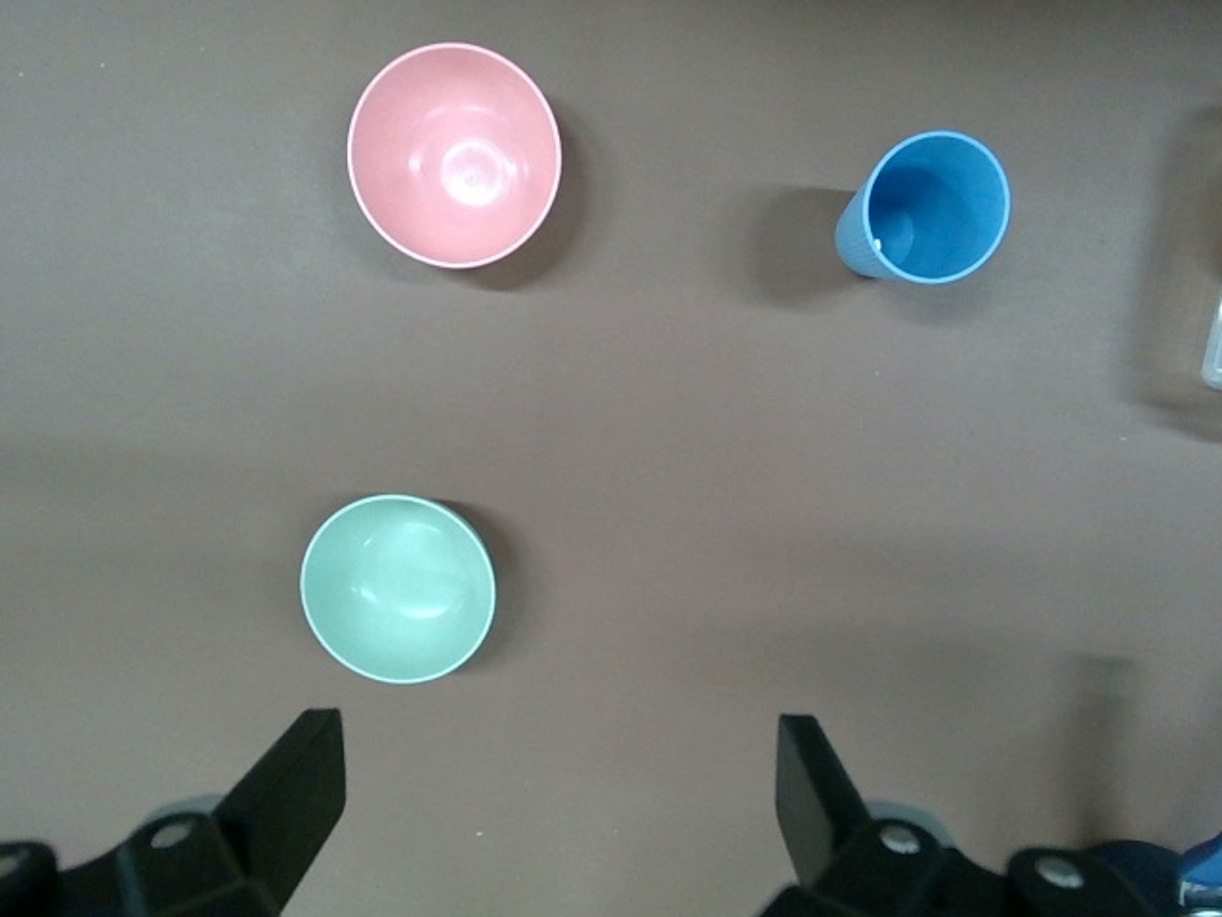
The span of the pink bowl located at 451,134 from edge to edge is 135 mm.
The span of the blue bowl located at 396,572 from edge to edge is 134 mm.
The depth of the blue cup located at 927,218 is 491 mm.
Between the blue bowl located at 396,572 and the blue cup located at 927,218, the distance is 450 mm.
